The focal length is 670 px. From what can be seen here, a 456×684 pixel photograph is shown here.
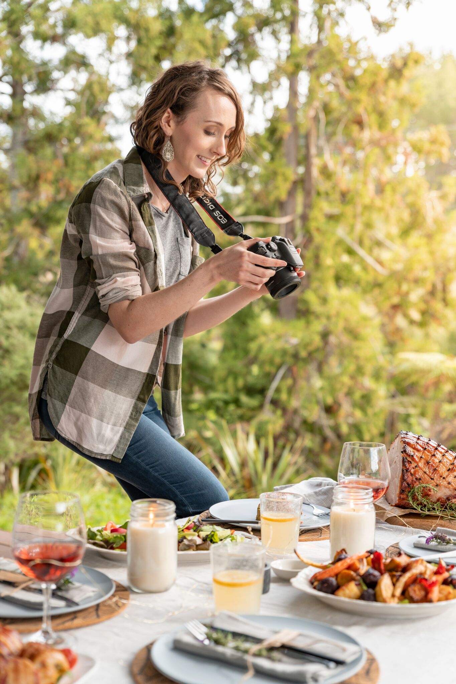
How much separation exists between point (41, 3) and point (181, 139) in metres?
4.89

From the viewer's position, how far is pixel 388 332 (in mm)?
5656

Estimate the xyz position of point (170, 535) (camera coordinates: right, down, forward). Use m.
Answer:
(-0.08, 0.29, 1.00)

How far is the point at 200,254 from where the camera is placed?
17.6 ft

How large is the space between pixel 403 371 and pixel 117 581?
14.7 feet

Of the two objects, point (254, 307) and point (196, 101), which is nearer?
point (196, 101)

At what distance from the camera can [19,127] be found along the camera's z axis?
617 centimetres

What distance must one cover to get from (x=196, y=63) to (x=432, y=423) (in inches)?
178

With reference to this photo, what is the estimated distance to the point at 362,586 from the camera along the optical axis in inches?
37.0

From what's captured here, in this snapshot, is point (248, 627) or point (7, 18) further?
point (7, 18)

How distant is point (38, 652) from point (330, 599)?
16.1 inches

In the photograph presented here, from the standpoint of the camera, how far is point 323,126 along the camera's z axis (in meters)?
5.39

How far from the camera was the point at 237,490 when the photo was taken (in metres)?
4.67

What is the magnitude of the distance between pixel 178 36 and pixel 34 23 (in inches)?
48.0

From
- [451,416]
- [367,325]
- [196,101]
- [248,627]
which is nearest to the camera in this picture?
[248,627]

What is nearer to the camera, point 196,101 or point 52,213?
point 196,101

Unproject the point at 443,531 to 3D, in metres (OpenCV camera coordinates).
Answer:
(0.42, 0.37, 1.31)

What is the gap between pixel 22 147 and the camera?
609cm

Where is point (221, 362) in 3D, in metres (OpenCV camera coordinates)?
(-0.05, 0.17, 5.52)

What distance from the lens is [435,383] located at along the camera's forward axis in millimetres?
5371

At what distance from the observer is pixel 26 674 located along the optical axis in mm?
651

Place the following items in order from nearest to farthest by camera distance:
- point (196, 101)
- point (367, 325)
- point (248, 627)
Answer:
point (248, 627), point (196, 101), point (367, 325)

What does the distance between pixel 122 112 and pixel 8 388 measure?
278 centimetres
